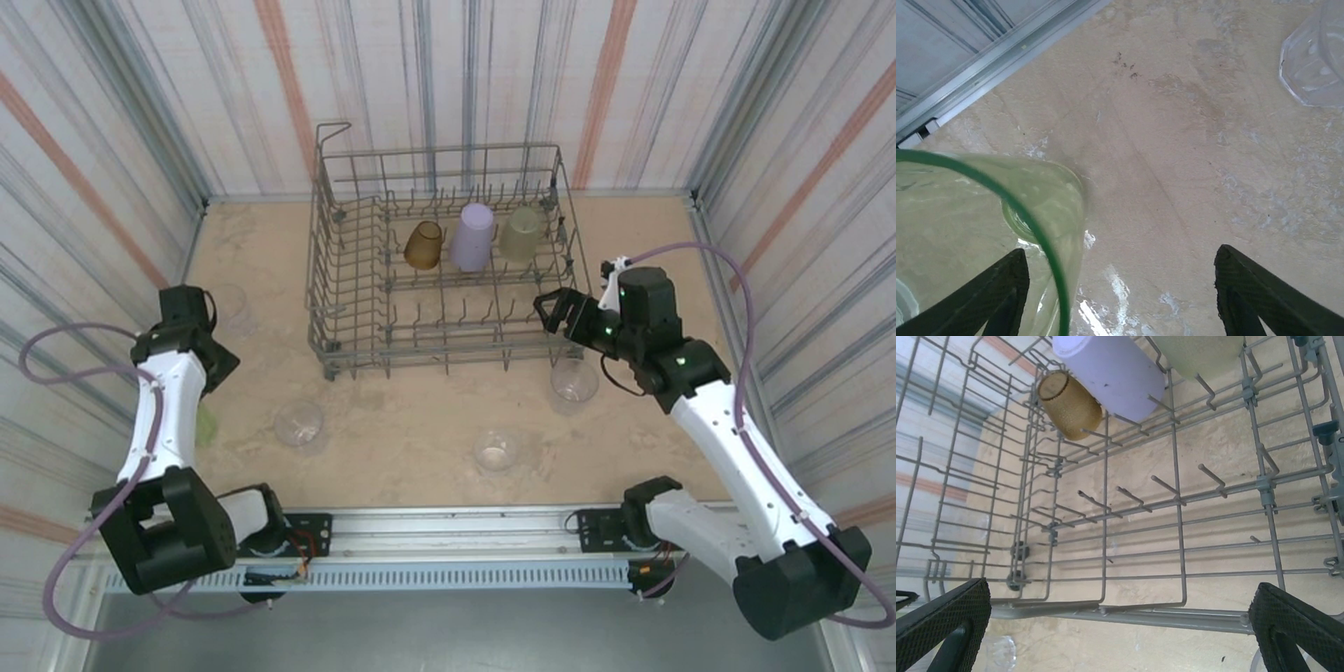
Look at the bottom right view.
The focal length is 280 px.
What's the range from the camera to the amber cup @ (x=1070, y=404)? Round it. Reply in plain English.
Looking through the camera, the amber cup @ (x=1070, y=404) is about 37 centimetres away.

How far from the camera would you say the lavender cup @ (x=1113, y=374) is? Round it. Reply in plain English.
In camera coordinates, the lavender cup @ (x=1113, y=374) has a depth of 30 centimetres.

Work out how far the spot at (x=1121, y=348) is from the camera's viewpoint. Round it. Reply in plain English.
The estimated depth of the spot at (x=1121, y=348) from the camera is 28 centimetres.

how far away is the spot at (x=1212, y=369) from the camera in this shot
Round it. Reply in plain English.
The estimated depth of the spot at (x=1212, y=369) from the camera is 31 centimetres.

